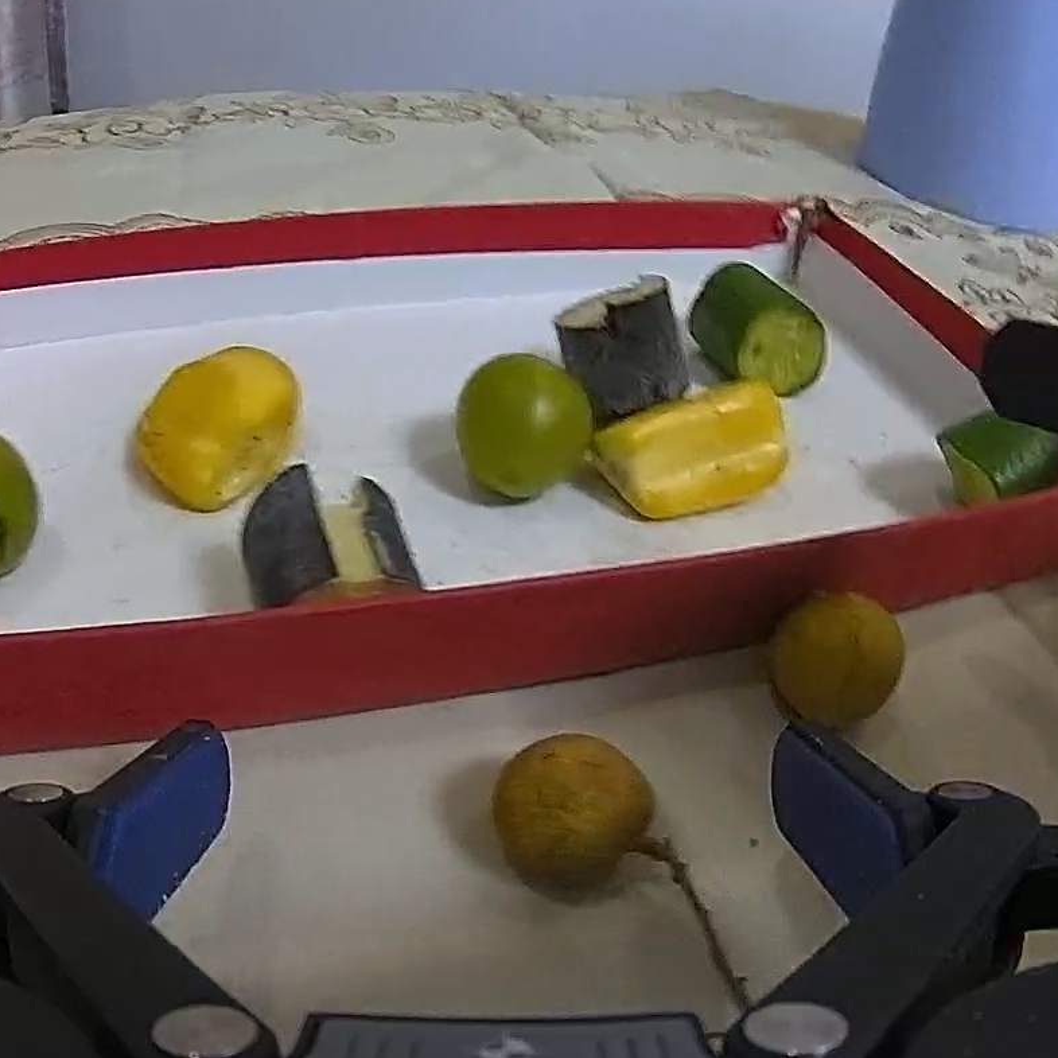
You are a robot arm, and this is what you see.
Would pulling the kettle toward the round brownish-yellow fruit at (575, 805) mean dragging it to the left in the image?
Yes.
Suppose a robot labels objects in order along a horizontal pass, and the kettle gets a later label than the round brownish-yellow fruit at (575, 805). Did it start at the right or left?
Left.
